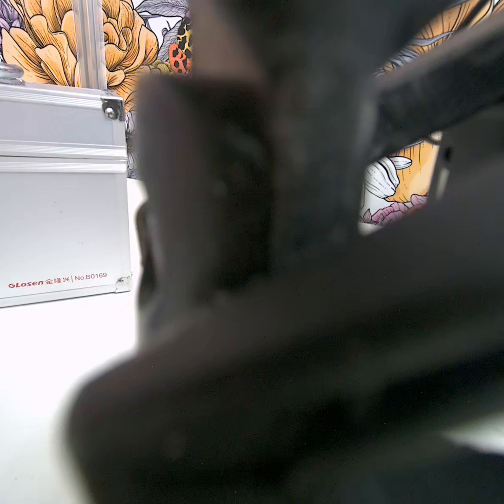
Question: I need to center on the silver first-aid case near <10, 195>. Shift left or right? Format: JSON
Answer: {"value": "left"}

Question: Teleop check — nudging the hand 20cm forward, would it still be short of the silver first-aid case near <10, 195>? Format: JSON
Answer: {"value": false}

